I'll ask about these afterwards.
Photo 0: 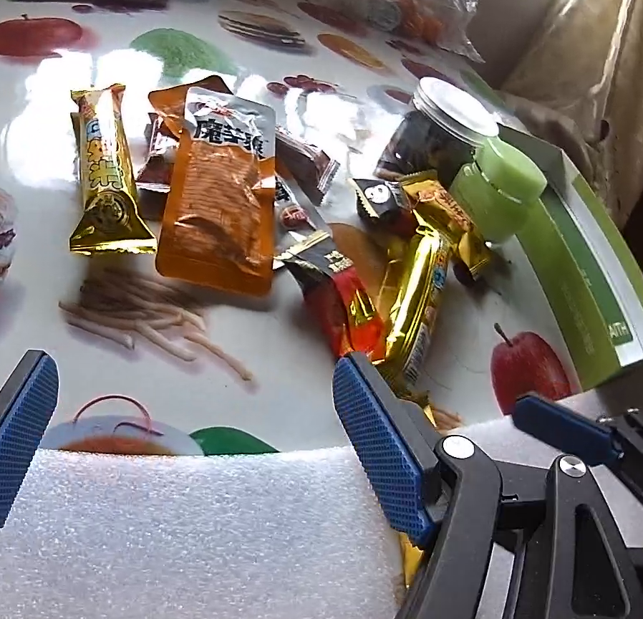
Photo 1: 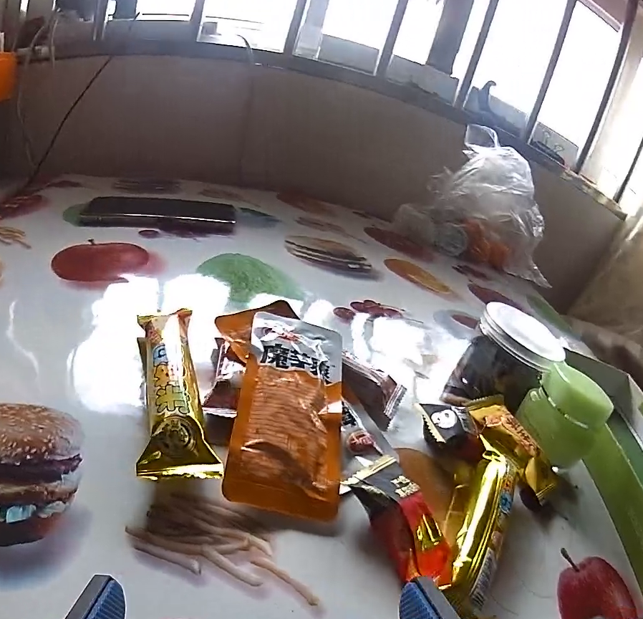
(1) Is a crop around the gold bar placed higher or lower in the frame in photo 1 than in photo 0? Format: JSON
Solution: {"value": "lower"}
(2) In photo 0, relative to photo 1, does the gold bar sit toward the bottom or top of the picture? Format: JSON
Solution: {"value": "top"}
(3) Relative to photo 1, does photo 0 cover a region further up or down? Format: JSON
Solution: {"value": "down"}
